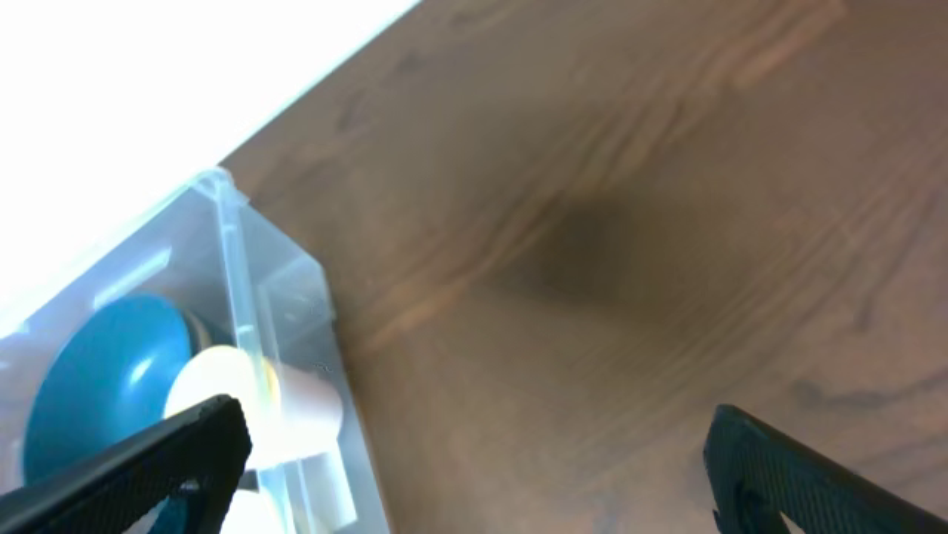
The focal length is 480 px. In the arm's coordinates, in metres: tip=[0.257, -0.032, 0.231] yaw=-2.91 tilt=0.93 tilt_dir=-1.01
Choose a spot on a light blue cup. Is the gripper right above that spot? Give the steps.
Light blue cup: at (120, 362)
Where the gripper would land: (622, 473)
Gap right in the image ~ -0.395 m
Gap up in the image ~ 0.085 m
Image right, in the arm's axes = (cos(yaw), sin(yaw)) = (cos(-2.91), sin(-2.91)) = (-0.973, -0.230)
Image up, in the arm's axes = (-sin(yaw), cos(yaw)) = (0.230, -0.973)
Move = gap right * image right + gap up * image up = -0.395 * (-0.973, -0.230) + 0.085 * (0.230, -0.973) = (0.404, 0.008) m
New position = tip + move = (0.257, -0.032) + (0.404, 0.008) = (0.661, -0.024) m
Length of the move = sqrt(0.404**2 + 0.008**2) = 0.404 m
Lined up (within 0.02 m)? 0.404 >= 0.02, so no
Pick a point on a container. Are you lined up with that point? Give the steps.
Container: at (205, 254)
Where the gripper would land: (622, 473)
Gap right in the image ~ -0.301 m
Gap up in the image ~ 0.163 m
Image right, in the arm's axes = (cos(yaw), sin(yaw)) = (cos(-2.91), sin(-2.91)) = (-0.973, -0.230)
Image up, in the arm's axes = (-sin(yaw), cos(yaw)) = (0.230, -0.973)
Move = gap right * image right + gap up * image up = -0.301 * (-0.973, -0.230) + 0.163 * (0.230, -0.973) = (0.330, -0.089) m
New position = tip + move = (0.257, -0.032) + (0.330, -0.089) = (0.587, -0.121) m
Length of the move = sqrt(0.330**2 + (-0.089)**2) = 0.342 m
Lined up (within 0.02 m)? 0.342 >= 0.02, so no
